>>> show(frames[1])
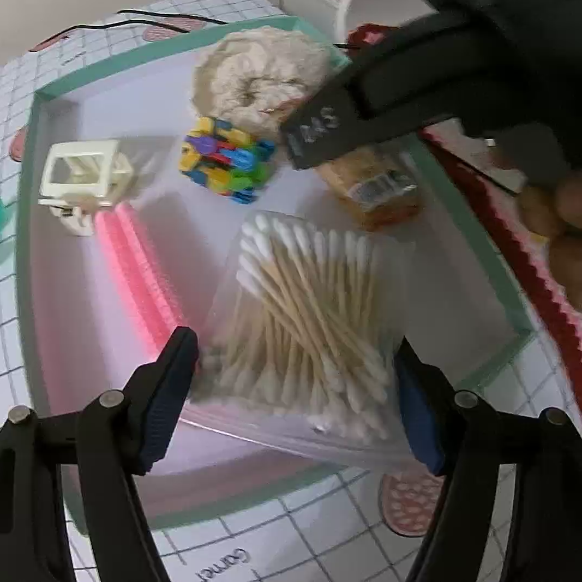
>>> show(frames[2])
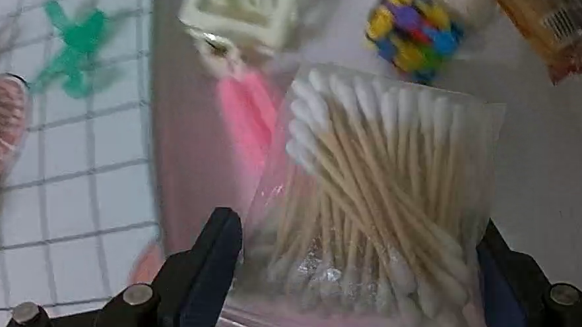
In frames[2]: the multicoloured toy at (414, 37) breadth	41mm.
